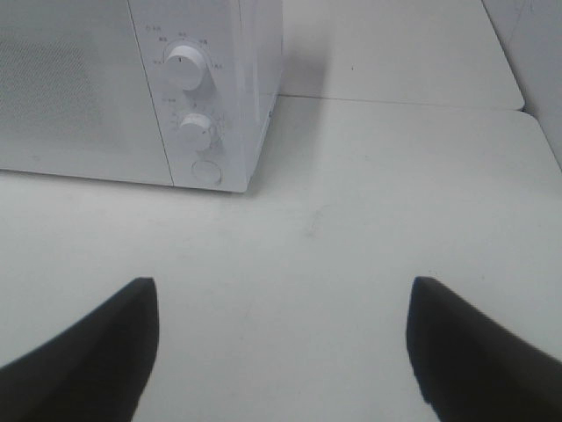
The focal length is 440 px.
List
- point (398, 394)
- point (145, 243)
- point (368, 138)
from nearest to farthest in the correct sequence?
point (398, 394) < point (145, 243) < point (368, 138)

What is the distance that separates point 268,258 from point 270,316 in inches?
2.76

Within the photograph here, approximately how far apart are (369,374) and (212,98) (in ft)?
0.982

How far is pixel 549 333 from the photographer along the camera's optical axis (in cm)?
41.2

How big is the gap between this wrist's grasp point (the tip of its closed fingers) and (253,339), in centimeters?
31.1

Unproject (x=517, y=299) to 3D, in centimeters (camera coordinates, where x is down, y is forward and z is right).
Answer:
(10.3, 43.8, 23.4)

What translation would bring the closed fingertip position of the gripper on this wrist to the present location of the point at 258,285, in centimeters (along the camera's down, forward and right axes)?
(6.3, 33.5, -2.4)

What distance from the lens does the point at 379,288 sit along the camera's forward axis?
0.449 metres

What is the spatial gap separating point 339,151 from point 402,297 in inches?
9.43

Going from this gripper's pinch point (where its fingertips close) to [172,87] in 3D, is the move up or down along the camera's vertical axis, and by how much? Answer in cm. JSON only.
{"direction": "up", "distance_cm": 13.9}

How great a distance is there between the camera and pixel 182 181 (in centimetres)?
53.5

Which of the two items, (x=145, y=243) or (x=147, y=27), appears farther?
(x=145, y=243)

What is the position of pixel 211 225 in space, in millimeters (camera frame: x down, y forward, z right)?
(36, 517, -83)

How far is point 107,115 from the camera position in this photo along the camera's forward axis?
482mm

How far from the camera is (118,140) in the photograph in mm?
505

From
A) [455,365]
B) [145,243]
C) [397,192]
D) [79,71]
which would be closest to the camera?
[455,365]

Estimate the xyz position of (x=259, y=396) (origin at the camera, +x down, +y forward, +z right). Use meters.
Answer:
(0.171, 0.375, -0.018)

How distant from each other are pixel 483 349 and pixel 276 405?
0.323m

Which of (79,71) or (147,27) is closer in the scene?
(147,27)

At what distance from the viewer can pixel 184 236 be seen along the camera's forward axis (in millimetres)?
506

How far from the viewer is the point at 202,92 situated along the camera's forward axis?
442 millimetres

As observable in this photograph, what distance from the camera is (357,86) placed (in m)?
0.733

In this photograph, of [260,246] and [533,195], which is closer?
[260,246]

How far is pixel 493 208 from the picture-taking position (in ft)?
1.730

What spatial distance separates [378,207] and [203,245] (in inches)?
8.40

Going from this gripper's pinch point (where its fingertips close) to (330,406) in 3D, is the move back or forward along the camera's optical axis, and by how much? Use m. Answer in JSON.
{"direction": "forward", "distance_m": 0.248}

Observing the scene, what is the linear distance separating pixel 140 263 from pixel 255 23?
0.288 metres
